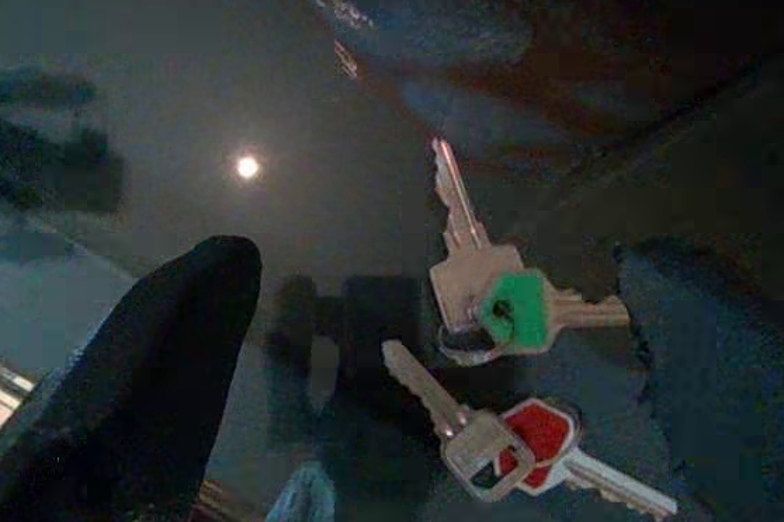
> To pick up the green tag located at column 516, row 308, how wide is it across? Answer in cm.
1.6
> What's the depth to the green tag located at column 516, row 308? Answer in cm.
13.4
